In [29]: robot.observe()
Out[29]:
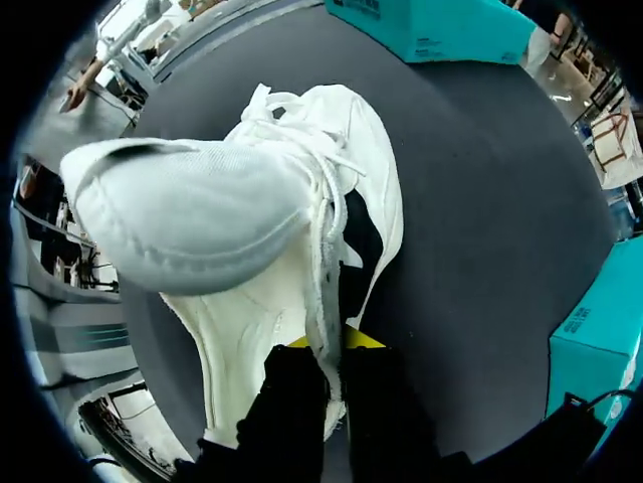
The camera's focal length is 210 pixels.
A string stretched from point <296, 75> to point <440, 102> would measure 21.1 cm.
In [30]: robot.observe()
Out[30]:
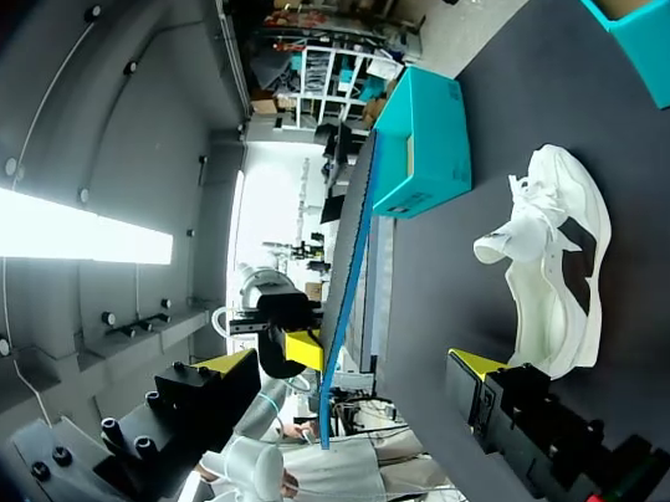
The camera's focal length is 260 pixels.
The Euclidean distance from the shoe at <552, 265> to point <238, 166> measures 521.2 cm.
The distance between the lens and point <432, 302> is 62.4 cm.
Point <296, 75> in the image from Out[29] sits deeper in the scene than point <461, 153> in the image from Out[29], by 5.2 cm.
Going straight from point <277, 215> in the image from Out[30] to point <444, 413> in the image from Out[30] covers 440.9 cm.
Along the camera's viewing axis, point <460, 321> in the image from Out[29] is 16.7 cm out.
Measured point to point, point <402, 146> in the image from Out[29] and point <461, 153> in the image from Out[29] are 6.9 cm apart.
